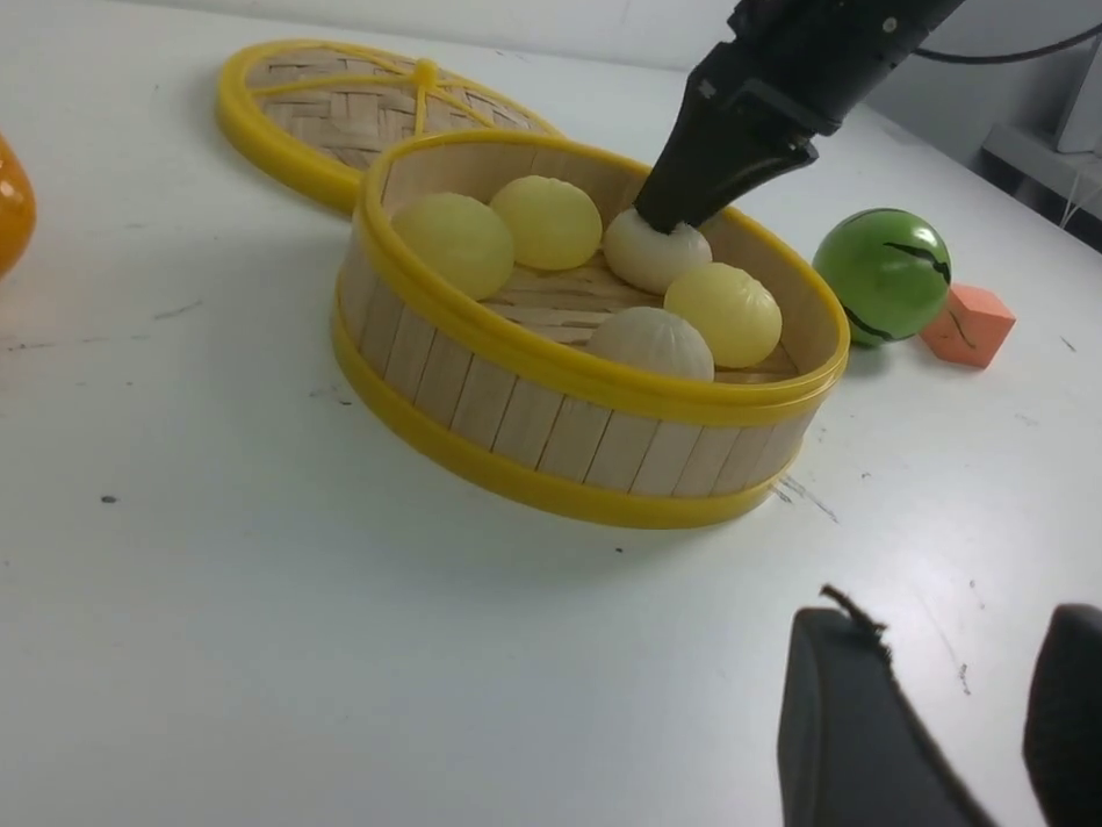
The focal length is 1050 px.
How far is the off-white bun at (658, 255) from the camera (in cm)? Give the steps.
True size ≈ 4.6 cm
Opposite edges: (603, 238), (695, 267)
Apparent size = sqrt((695 - 603)^2 + (267 - 238)^2) = 96 px
Distance = focal length * true size / apparent size = 1050 * 4.6 / 96 = 50.3 cm
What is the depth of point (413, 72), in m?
0.638
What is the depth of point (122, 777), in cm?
26.3
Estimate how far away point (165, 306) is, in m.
0.431
